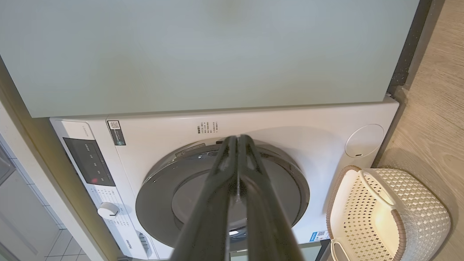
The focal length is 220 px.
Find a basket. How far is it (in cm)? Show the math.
Pixel: (381, 237)
Endpoints: (326, 219), (449, 219)
Size in the image = 449 - 326 = 123 px
Actual size ≈ 31.3 cm
Distance = focal length * actual size / size in the image = 220 * 31.3 / 123 = 56.0 cm
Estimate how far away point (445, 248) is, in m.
0.43
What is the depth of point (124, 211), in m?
0.60
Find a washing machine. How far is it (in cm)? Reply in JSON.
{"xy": [141, 156], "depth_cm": 50.4}
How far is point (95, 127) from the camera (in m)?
0.45
